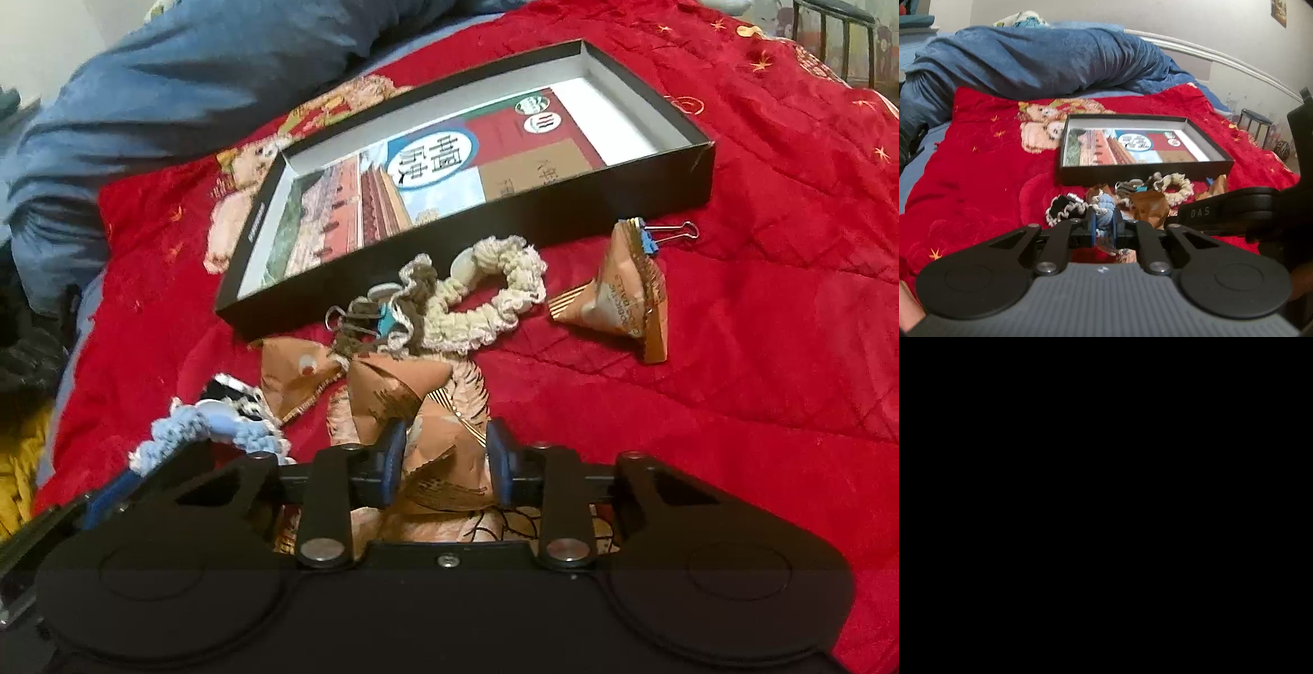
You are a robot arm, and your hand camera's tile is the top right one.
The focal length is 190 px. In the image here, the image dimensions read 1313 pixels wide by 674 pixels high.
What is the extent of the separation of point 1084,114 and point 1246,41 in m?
1.69

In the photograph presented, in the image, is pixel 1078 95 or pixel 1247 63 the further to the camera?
pixel 1247 63

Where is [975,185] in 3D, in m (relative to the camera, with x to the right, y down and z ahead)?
(-0.202, 0.033, 0.256)

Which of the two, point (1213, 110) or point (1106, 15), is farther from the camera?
point (1106, 15)

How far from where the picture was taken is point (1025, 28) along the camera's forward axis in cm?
53.5

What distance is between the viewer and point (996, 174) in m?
0.29

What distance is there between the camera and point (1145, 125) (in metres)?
0.48

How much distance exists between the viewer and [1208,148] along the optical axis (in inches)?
15.71

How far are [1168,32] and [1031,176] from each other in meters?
1.34

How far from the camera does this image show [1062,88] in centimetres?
68.2

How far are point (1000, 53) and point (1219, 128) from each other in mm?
763

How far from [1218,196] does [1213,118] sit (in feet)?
2.10

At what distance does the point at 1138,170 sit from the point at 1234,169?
0.793 feet

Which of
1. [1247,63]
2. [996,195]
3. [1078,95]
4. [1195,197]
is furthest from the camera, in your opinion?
[1247,63]

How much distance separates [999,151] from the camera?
34.7cm

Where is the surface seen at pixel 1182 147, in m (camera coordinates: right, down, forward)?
(0.179, -0.041, 0.415)

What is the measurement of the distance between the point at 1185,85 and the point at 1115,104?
0.38m

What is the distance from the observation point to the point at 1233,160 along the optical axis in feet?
1.03

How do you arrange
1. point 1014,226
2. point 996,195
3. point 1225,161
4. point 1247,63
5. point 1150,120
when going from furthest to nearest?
1. point 1247,63
2. point 1150,120
3. point 1225,161
4. point 996,195
5. point 1014,226

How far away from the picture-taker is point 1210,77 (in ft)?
4.07

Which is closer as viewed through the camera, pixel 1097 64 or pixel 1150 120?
pixel 1150 120

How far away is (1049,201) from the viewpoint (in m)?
0.26

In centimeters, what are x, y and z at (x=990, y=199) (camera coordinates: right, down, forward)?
(-16.2, 4.9, 24.0)
